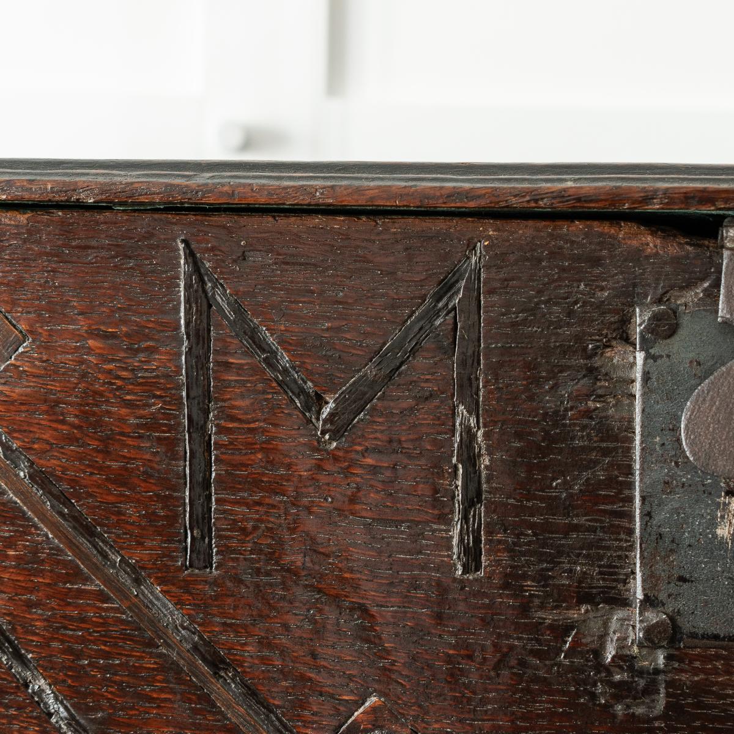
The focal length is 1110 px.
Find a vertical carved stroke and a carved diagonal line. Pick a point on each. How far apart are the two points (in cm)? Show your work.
Vertical carved stroke: pixel (467, 425), depth ~ 29.9 cm
Carved diagonal line: pixel (258, 341), depth ~ 30.6 cm
Difference across the image ~ 6.1 cm
Depth difference = 30.6 - 29.9 = 0.7 cm
Total distance = sqrt(difference across the image**2 + depth difference**2) = sqrt(6.1**2 + 0.7**2) = 6.1 cm
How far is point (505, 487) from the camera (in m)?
0.298
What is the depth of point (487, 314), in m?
0.298
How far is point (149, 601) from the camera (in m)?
0.311
